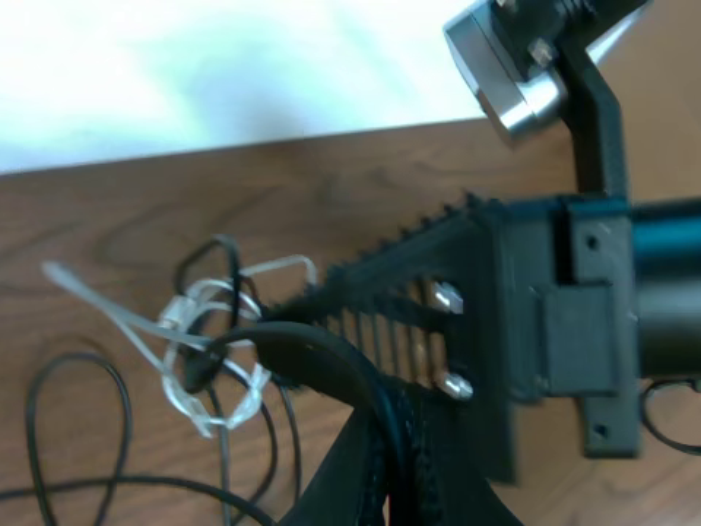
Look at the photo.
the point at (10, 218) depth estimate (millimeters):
456
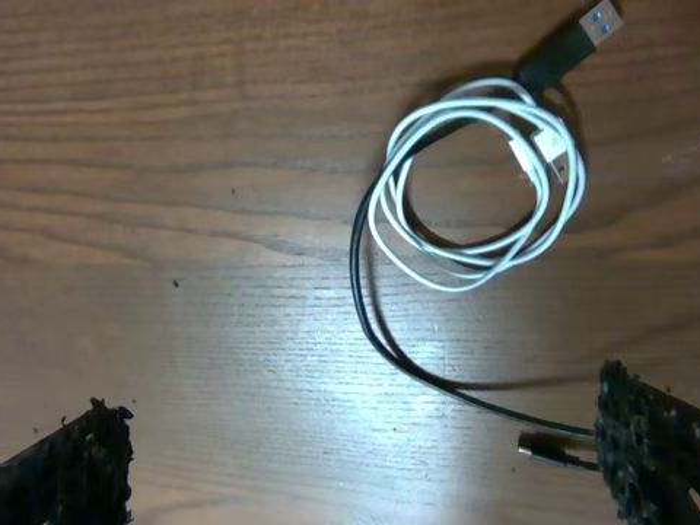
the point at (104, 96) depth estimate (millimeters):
235
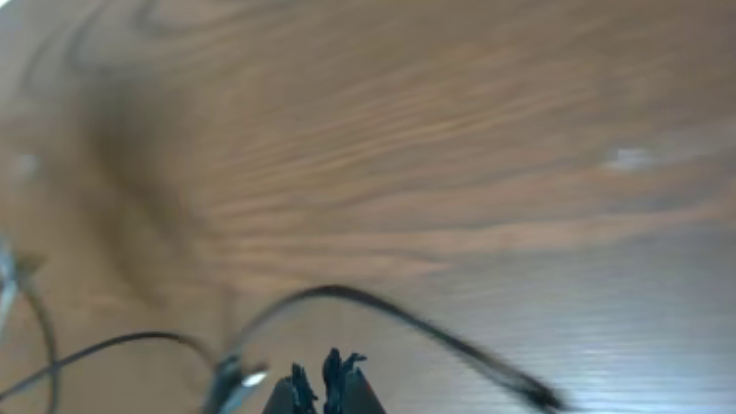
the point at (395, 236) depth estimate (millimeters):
419
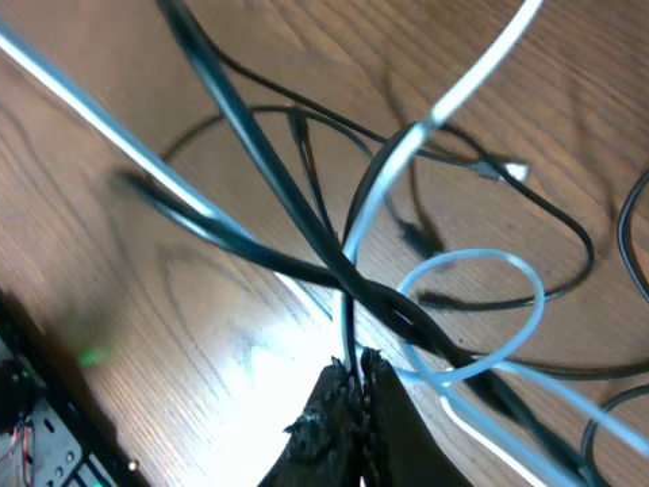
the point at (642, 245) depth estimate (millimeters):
263
